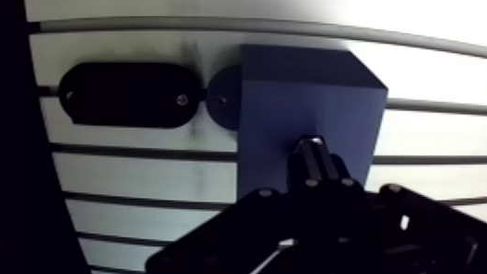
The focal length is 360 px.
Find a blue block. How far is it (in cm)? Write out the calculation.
Position in the image: (309, 99)
Endpoints: (240, 121), (381, 121)
Size in pixels = 381 - 240 = 141 px
Real size ≈ 7.4 cm
Distance from the camera = focal length × real size / size in pixels = 360 × 7.4 / 141 = 18.9 cm
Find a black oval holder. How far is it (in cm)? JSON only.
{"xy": [128, 95], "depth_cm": 23.1}
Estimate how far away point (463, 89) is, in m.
0.246
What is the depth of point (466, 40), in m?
0.228
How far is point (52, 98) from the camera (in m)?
0.243
